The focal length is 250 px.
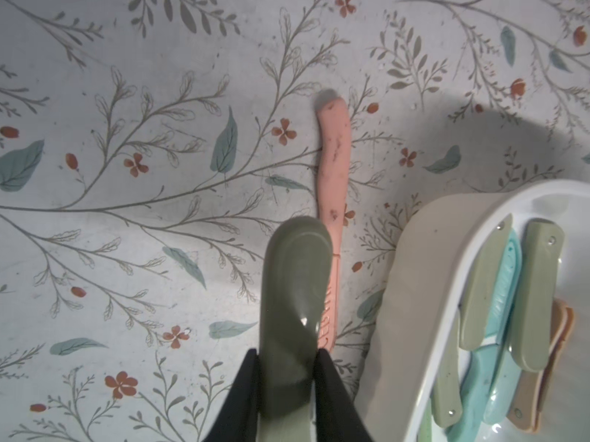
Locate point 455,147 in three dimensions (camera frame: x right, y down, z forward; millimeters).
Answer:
(108, -47, 172)

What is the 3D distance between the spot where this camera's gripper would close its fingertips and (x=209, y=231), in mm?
86

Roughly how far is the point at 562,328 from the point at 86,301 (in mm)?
320

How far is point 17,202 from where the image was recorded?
0.130m

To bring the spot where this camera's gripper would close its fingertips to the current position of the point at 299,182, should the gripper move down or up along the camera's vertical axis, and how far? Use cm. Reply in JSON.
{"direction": "up", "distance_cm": 7.3}

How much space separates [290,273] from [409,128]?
0.134 meters

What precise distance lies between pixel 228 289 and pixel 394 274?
0.355 ft

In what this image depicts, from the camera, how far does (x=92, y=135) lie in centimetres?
13.1

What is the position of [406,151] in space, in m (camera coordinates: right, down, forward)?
(0.073, -0.043, 0.166)

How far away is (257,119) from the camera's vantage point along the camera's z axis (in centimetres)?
14.5

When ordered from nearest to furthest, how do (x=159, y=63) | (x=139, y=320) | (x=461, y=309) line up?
(x=159, y=63) → (x=139, y=320) → (x=461, y=309)

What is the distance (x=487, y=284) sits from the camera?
17.9cm

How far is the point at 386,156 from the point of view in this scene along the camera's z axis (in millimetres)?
164

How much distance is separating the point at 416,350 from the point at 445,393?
0.103 meters

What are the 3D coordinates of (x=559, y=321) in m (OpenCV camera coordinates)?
(0.188, 0.067, 0.184)

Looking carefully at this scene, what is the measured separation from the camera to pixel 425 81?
160mm

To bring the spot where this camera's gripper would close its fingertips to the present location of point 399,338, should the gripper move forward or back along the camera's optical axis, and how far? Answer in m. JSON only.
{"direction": "forward", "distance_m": 0.047}

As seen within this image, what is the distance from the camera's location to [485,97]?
6.67 inches

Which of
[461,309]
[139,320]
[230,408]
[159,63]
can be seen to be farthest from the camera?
[461,309]

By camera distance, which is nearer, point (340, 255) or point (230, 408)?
point (230, 408)

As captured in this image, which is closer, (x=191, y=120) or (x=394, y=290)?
(x=191, y=120)

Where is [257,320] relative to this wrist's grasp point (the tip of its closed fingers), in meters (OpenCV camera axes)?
(-0.022, 0.013, 0.071)

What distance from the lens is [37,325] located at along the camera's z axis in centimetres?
14.2

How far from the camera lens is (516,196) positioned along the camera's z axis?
10.8cm

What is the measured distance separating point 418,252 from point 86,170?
0.191 meters

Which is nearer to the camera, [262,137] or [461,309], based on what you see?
[262,137]

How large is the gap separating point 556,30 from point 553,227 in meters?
0.123
